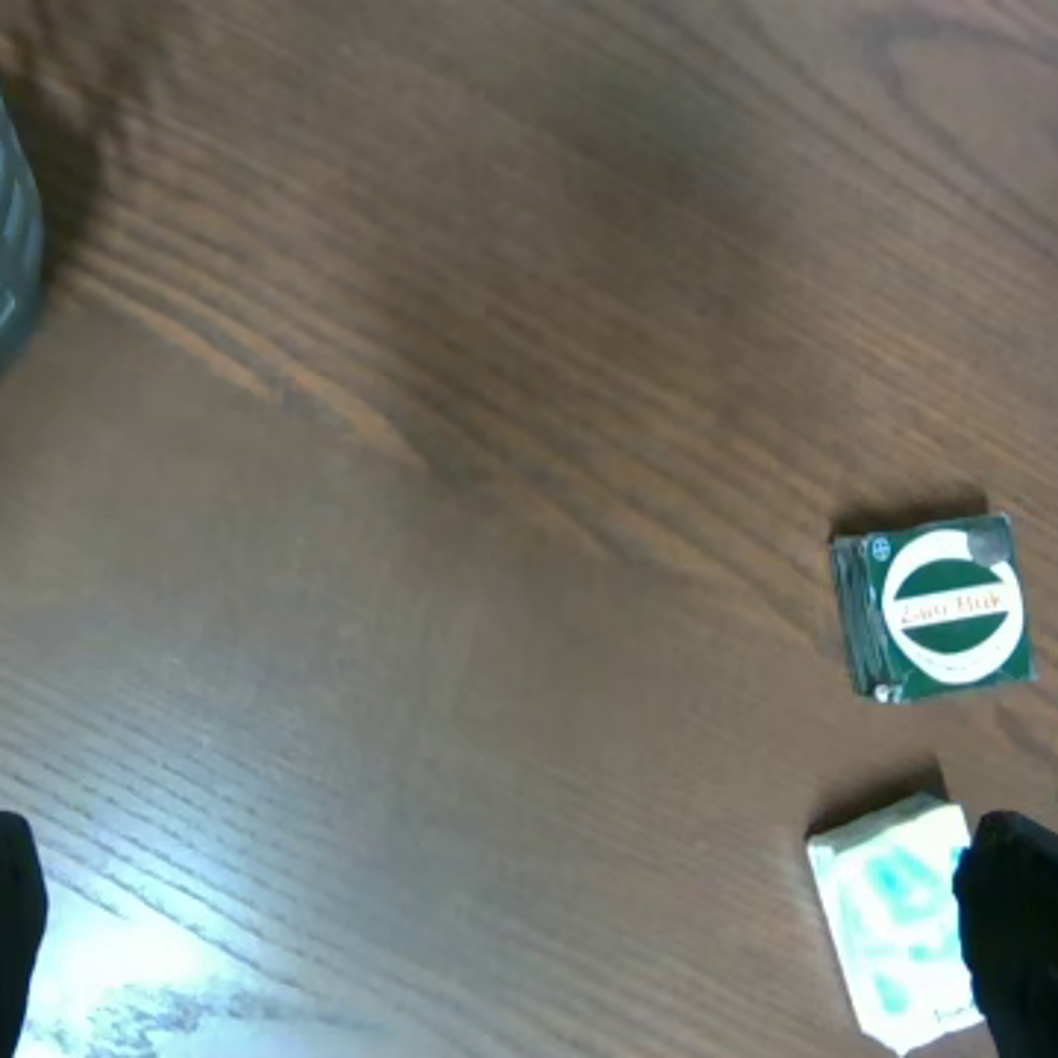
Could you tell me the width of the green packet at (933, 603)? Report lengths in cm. 6.4 centimetres
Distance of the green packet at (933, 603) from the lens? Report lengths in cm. 34.4 centimetres
